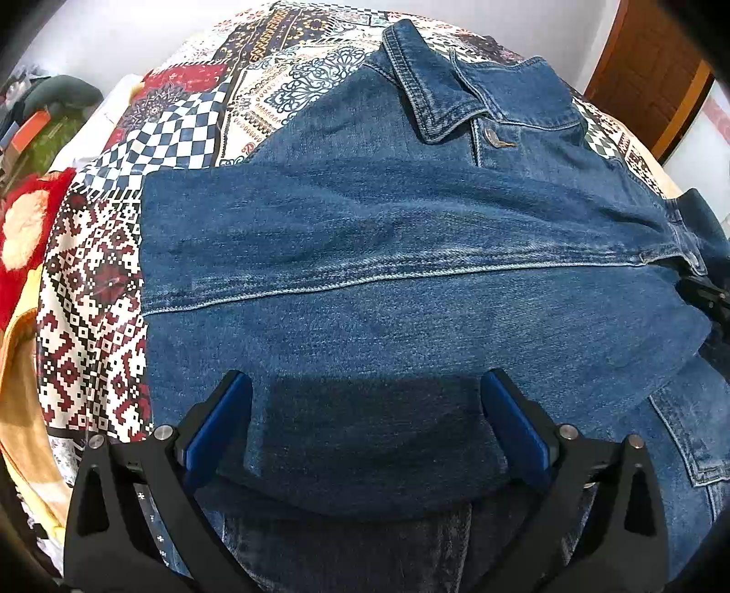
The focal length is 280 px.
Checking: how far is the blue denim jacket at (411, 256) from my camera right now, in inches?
Approximately 5.0 in.
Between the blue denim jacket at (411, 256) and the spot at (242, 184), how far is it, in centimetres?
Just about 10.5 cm.
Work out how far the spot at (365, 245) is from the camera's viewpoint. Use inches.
Roughly 5.1 in.
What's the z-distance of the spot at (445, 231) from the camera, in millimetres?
Roughly 132 mm from the viewpoint.
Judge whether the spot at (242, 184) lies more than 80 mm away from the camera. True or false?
True
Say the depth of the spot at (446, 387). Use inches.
4.0 in.
